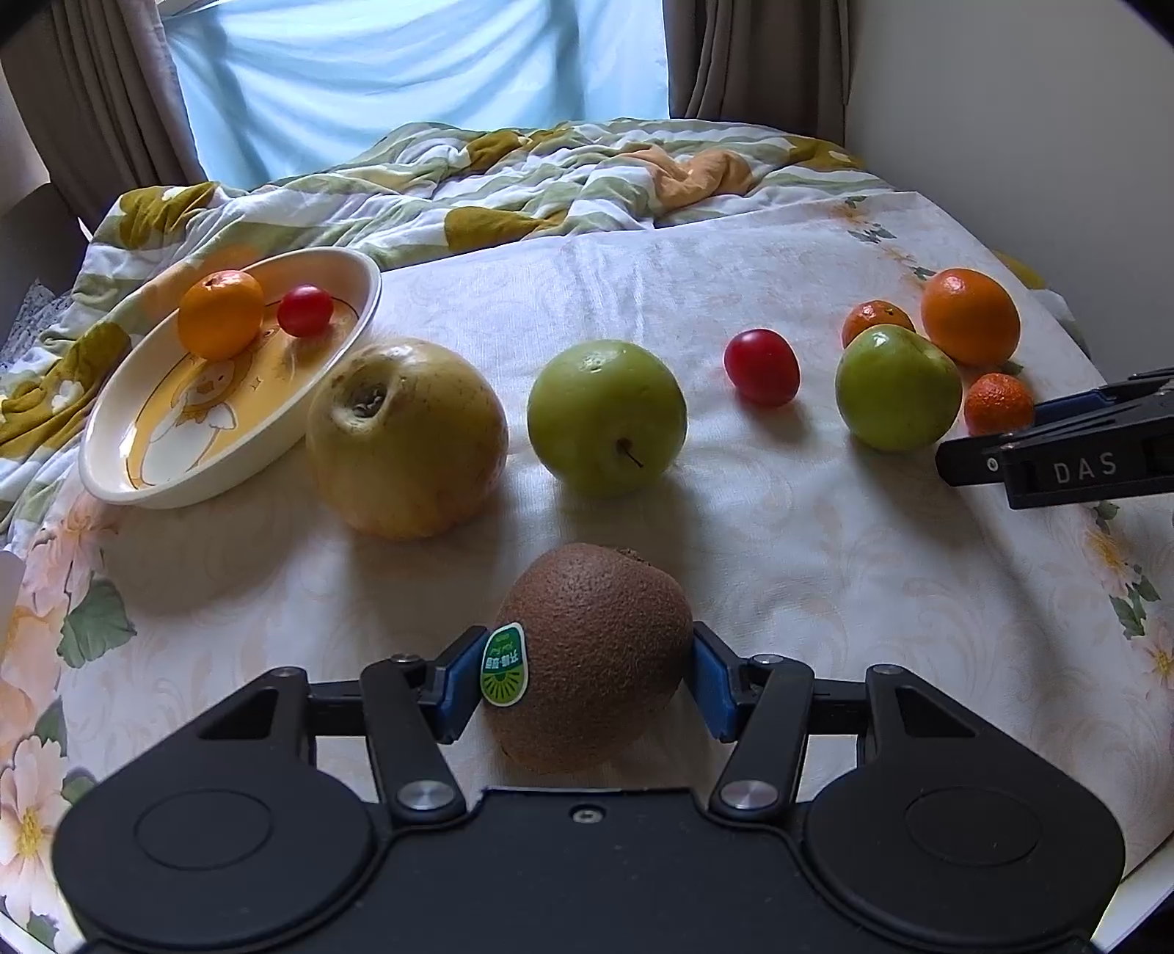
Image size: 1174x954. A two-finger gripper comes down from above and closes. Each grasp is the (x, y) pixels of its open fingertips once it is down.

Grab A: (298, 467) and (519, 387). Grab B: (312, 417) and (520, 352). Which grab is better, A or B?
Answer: A

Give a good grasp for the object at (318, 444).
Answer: [[318, 536], [493, 372]]

